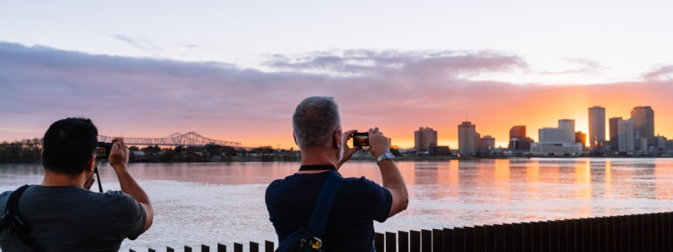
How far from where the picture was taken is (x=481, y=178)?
64062 mm

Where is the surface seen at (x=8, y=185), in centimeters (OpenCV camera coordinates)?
(-2690, 489, 4884)

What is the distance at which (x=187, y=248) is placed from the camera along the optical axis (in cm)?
528

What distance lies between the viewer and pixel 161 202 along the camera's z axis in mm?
33125

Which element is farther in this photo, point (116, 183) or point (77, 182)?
point (116, 183)

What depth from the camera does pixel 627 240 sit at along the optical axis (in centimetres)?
793

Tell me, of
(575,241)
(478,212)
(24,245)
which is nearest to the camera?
(24,245)

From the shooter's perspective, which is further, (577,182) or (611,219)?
(577,182)

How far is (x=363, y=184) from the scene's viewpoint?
2.77 meters

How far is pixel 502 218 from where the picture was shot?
24797mm

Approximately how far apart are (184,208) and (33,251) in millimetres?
28080

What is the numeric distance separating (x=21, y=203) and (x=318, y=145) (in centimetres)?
140

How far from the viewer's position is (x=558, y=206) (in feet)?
99.0

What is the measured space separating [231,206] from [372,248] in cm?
2778

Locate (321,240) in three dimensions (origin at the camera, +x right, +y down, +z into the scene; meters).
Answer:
(-0.07, 0.53, 2.76)

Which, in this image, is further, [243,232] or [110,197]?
[243,232]

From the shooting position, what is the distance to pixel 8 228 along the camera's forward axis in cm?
269

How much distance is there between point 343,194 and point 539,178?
216 ft

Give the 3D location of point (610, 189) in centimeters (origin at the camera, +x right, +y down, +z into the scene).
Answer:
(1996, 464, 4344)

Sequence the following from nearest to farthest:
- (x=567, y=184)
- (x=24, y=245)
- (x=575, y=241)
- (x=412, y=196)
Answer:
(x=24, y=245)
(x=575, y=241)
(x=412, y=196)
(x=567, y=184)

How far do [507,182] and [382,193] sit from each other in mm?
54891

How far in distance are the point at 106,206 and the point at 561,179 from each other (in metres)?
64.0

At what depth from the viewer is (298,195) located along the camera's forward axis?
2844mm
